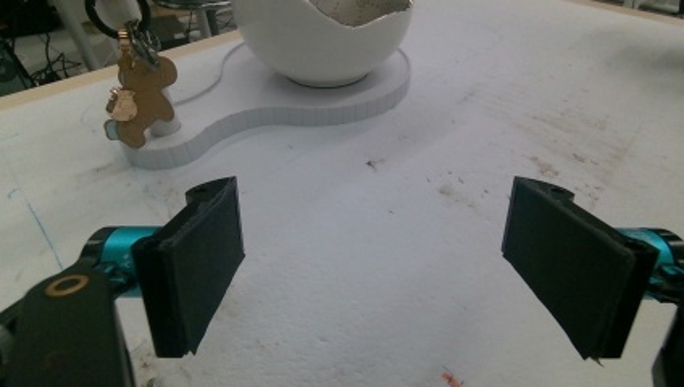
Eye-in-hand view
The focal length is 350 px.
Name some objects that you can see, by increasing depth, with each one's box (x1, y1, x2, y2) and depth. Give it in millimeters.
1. brown bear keychain: [105, 23, 177, 148], 201 mm
2. white ceramic bowl: [232, 0, 413, 87], 231 mm
3. gray wavy tray: [123, 44, 410, 169], 274 mm

